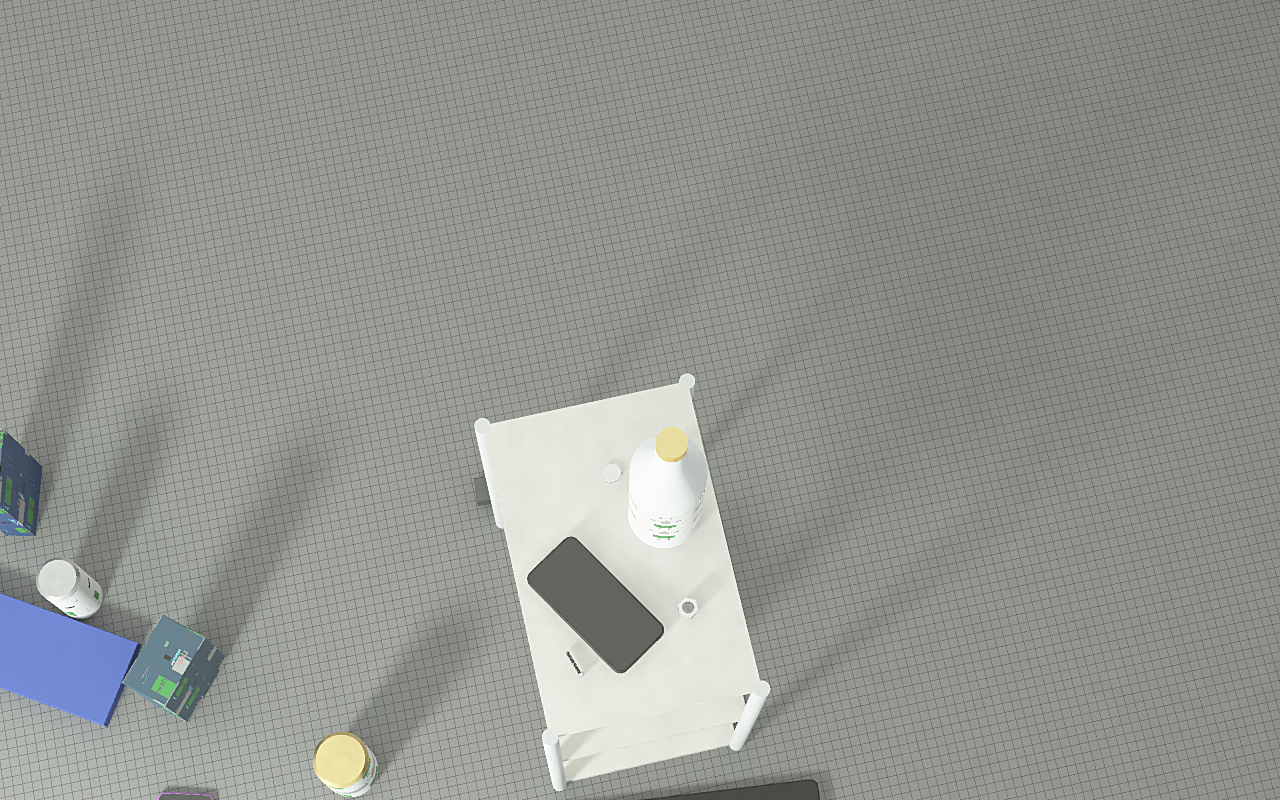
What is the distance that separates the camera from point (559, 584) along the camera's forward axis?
7.766 ft

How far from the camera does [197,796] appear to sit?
9.129 ft

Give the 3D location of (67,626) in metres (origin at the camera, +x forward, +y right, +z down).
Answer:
(2.820, -0.708, 0.280)

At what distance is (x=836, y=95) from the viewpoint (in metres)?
3.045

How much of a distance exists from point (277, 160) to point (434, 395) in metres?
0.386

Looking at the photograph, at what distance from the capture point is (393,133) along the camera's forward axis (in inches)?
118.97

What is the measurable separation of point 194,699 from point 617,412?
0.721 m

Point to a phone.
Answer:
[595,604]

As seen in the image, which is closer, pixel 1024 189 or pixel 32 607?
pixel 32 607

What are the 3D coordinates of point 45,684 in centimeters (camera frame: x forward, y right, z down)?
(280.1, -73.0, 34.9)

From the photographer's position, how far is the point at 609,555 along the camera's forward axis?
7.823ft

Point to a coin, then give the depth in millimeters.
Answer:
(611, 473), 2405 millimeters

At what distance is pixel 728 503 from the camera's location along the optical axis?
289.6 centimetres

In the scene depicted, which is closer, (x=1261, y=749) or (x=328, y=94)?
(x=1261, y=749)

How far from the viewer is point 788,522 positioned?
289.1cm

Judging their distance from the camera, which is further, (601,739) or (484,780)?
(484,780)

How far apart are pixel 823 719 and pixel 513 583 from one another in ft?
1.384

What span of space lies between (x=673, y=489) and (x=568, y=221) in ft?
2.888

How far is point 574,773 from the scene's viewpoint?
2.789 m
